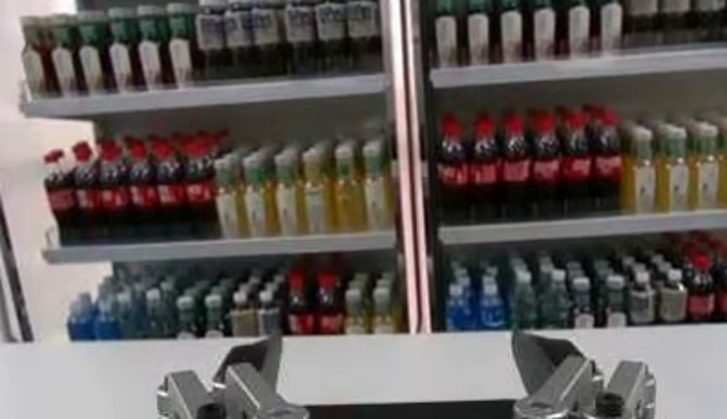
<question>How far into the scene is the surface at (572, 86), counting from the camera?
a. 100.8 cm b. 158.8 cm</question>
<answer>b. 158.8 cm</answer>
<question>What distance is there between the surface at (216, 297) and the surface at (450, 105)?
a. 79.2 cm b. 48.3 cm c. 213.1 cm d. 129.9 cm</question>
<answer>a. 79.2 cm</answer>
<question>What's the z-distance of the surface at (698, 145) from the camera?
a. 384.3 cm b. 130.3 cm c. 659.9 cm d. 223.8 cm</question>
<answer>b. 130.3 cm</answer>
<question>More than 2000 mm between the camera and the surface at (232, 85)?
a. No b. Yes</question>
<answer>a. No</answer>
